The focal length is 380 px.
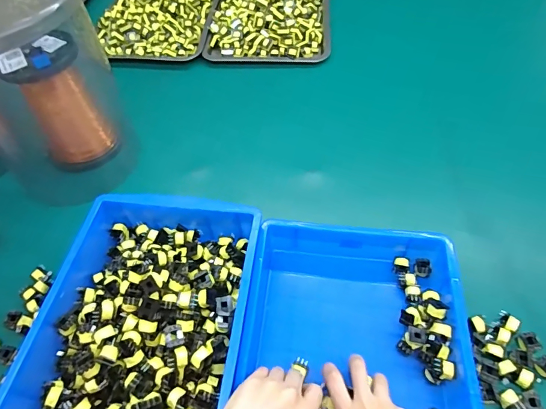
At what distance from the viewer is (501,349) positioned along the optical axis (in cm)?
45.7

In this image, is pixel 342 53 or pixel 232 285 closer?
pixel 232 285

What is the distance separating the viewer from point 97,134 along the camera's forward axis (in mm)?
651

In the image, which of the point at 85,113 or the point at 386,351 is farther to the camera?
the point at 85,113

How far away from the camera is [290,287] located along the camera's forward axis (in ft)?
1.714

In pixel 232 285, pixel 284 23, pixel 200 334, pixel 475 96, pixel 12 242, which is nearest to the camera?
pixel 200 334

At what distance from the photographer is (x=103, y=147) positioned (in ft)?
2.199

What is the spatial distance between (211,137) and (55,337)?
15.29 inches

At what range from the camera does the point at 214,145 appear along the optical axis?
677 millimetres

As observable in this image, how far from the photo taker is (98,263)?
510 millimetres

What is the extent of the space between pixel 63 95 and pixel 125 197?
0.659 feet

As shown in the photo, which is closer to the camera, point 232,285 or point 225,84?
point 232,285

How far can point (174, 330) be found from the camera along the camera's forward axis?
39.5 cm

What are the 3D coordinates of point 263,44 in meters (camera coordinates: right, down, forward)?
(-0.022, -0.343, 0.795)

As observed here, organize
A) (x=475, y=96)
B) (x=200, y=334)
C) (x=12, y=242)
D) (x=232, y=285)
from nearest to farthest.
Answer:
(x=200, y=334), (x=232, y=285), (x=12, y=242), (x=475, y=96)

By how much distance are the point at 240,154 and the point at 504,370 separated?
47.7 cm

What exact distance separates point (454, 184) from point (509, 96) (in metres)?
0.203

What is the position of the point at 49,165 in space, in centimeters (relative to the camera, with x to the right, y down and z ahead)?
(-38.4, -6.8, 63.7)

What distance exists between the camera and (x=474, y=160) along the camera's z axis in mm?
657

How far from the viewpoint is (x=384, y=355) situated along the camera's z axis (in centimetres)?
47.2

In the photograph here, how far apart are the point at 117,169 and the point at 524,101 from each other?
721 mm

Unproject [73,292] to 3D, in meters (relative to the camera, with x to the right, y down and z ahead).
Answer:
(-0.244, 0.107, 0.465)

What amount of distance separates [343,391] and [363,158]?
16.03 inches
